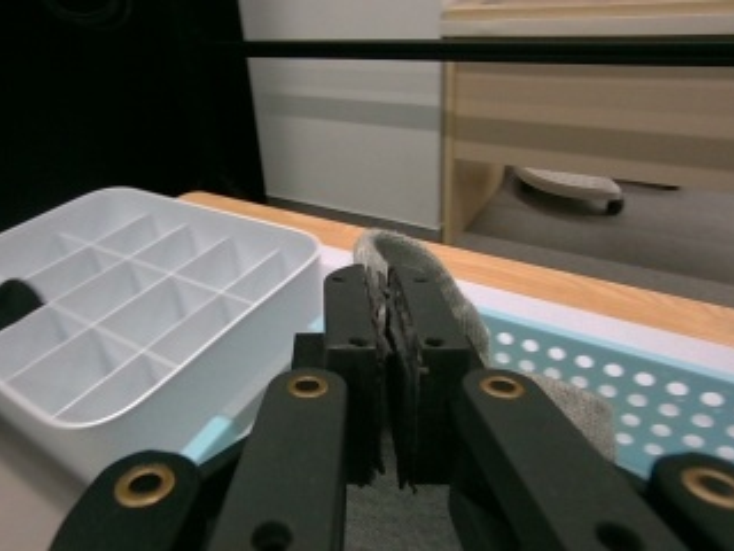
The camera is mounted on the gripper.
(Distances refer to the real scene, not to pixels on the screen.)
straight-line distance pixel (255, 347) to pixel (540, 120) = 4.2 ft.
range to pixel (508, 173) = 7.0 ft.
3D dist pixel (469, 30) to pixel (508, 173) = 3.2 ft.
distance from camera to pixel (469, 30) = 4.1 ft.
pixel (255, 347) observed depth = 1.1 ft.
viewer distance to pixel (329, 171) = 5.8 ft.
farther item, pixel (239, 237) vs pixel (540, 120) = Pixel (540, 120).
pixel (386, 152) z-depth = 5.3 ft.
